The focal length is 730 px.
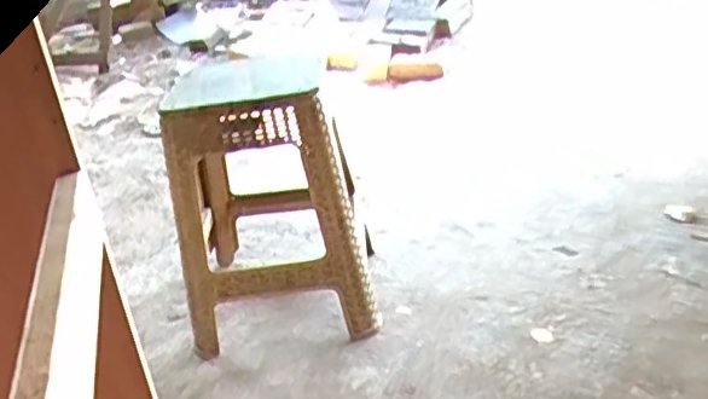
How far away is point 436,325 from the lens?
129.1 centimetres

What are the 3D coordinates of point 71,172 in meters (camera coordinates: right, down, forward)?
(-0.204, -0.020, 0.525)

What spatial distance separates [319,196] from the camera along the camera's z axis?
48.87 inches

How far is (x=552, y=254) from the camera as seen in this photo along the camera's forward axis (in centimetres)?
146.4

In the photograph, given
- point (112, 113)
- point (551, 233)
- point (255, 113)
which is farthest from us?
point (112, 113)

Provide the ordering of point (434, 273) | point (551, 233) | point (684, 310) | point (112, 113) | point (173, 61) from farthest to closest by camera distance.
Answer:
point (173, 61) → point (112, 113) → point (551, 233) → point (434, 273) → point (684, 310)

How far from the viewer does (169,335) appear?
4.753ft

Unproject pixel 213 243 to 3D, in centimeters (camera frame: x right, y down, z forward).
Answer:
(-30.4, 9.5, 157.0)

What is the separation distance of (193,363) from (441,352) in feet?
1.48

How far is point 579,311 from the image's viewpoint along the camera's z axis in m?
1.34

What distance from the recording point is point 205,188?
58.69 inches

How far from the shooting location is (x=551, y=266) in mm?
1411

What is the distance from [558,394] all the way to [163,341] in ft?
2.50

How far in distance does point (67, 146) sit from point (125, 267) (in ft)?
4.21

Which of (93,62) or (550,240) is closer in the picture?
(550,240)

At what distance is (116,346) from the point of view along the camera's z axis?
24.02 inches

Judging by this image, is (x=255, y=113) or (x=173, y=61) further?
(x=173, y=61)

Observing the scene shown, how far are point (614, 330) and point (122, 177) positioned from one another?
144.5cm

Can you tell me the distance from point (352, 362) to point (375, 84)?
4.813 ft

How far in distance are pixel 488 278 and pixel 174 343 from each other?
0.63 m

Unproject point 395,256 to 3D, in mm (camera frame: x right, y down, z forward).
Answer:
(89, 123, 1558)

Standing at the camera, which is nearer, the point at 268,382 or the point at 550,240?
the point at 268,382

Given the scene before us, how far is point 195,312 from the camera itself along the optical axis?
131.1cm
